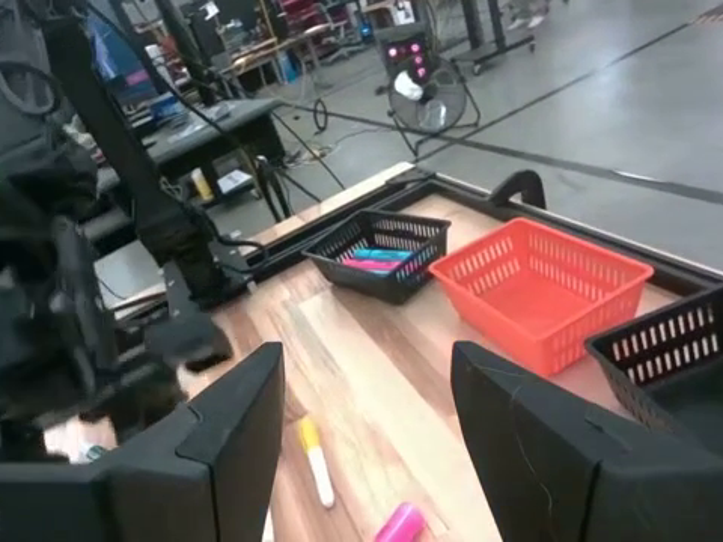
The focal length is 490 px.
Q1. In three-dimensional space, how far apart are the point at 672,110 and the point at 606,139 (cm)? Number only.
A1. 38

Q2. What's the z-distance of the point at 216,190 from the camera (cm)? Number only.
A2. 347

Q3. In terms of distance from the camera, does the point at 624,337 exceed the point at 686,181? Reply YES or NO.
A3. NO

Q4. Is the point at 672,110 nearer to the camera than the point at 660,208, or the other way round?
A4. point at 660,208

Q5. Distance of the point at 606,139 from the lens (cm)? Number only.
A5. 265

Q6. Is the point at 473,57 at less than 1000 centimetres from the camera? Reply YES or NO.
A6. YES

Q7. The point at 624,337 and the point at 686,181: distance (cm)? Number only.
A7. 215

Q8. Next, the distance between the point at 216,190 and the point at 473,57. Give it in cm. Number only.
A8. 261

